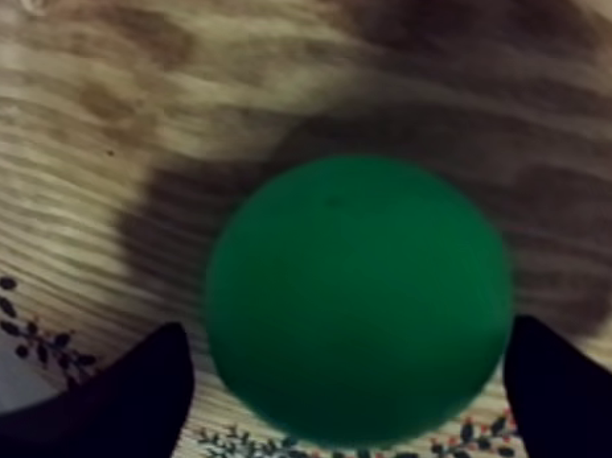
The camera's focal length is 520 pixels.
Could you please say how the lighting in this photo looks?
Dim, with dark shadows.

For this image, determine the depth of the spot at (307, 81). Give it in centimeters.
12.1 cm.

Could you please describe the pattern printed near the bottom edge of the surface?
It has a pattern of small leafy sprigs, some with red berry-like dots.

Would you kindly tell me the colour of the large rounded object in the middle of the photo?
The large rounded object is green.

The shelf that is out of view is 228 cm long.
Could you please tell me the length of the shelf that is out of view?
228 cm.

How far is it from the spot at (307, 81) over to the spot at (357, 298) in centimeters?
5.8 cm.

